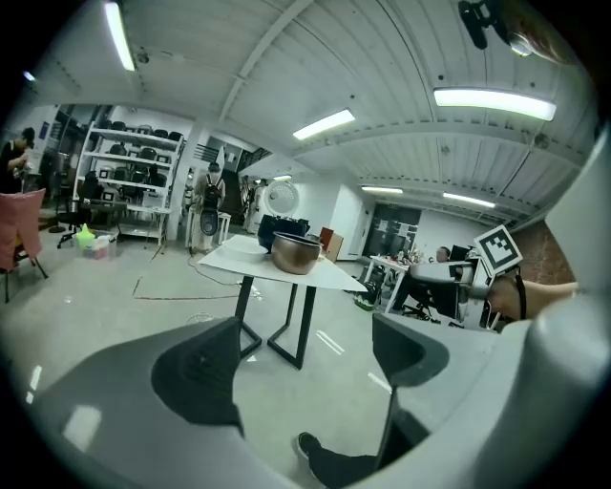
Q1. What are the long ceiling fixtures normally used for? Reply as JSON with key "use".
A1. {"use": "lighting the room"}

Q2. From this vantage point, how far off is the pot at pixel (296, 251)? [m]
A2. 0.55 meters

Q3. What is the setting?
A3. It is a large indoor workshop or lab with a pale, shiny floor and a white ceiling.

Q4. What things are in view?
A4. A table with a copper-coloured pot and a dark container, shelves of items, a round fan, people, chairs, ceiling lights and gripper jaws are in view.

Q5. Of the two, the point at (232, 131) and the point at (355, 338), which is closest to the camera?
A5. the point at (355, 338)

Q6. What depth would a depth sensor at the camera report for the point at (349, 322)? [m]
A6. 1.54 meters

